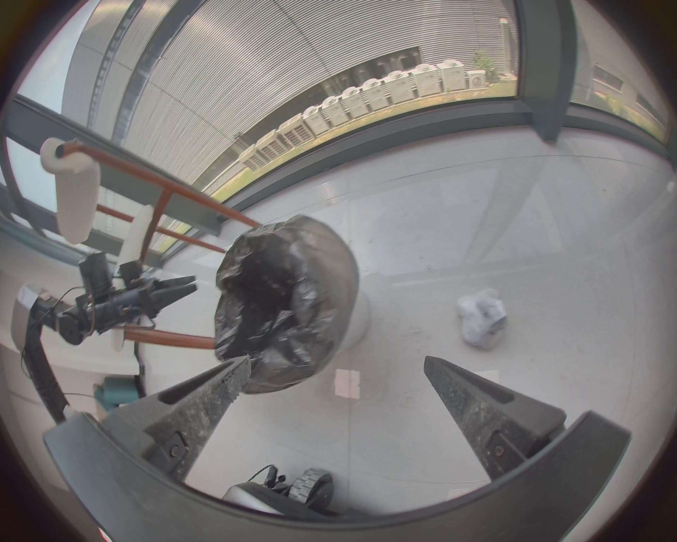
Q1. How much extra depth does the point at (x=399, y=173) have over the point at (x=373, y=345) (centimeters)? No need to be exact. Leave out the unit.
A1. 8

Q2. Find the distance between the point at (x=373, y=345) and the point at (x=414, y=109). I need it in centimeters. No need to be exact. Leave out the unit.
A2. 70

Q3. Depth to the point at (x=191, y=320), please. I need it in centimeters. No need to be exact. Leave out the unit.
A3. 86

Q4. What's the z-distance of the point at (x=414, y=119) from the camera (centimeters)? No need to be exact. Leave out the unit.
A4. 44

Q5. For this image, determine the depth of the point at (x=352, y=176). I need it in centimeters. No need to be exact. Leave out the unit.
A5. 56

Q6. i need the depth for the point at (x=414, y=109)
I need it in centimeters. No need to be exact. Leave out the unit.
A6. 43

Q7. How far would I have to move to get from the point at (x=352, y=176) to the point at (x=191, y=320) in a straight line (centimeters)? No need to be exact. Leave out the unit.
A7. 111

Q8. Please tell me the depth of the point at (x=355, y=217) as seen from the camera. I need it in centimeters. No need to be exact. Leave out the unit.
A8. 51

